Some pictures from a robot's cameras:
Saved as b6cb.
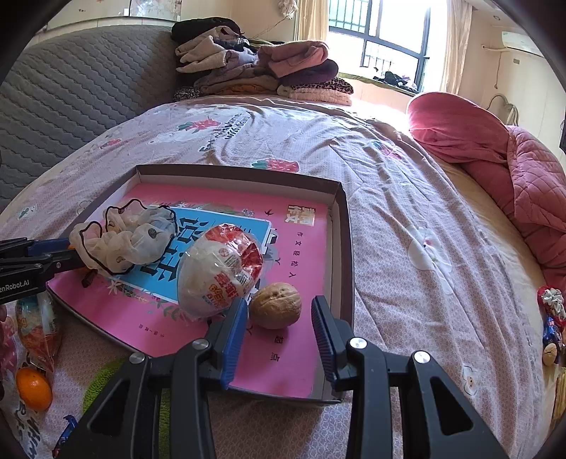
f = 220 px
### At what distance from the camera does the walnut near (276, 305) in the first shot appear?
Roughly 12.8 centimeters from the viewpoint.

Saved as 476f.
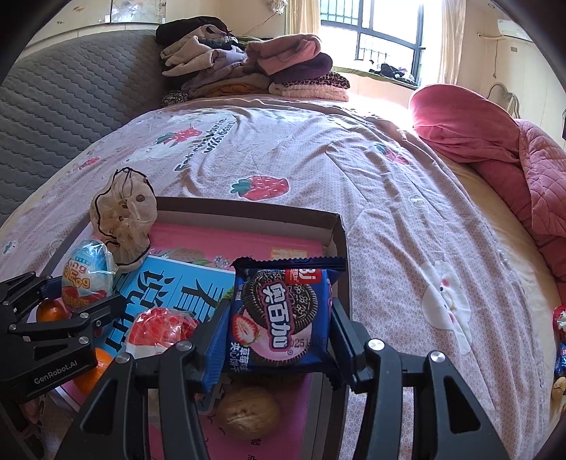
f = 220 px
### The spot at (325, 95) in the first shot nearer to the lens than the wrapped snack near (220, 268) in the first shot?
Nope.

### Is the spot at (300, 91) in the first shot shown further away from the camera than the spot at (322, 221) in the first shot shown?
Yep.

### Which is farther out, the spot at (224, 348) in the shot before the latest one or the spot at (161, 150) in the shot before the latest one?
Probably the spot at (161, 150) in the shot before the latest one.

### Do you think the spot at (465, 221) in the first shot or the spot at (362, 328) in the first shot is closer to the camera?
The closer one is the spot at (362, 328) in the first shot.

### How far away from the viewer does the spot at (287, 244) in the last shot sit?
Estimated at 19.9 centimeters.

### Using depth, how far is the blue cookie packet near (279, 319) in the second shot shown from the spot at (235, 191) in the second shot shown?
They're about 20.4 centimeters apart.

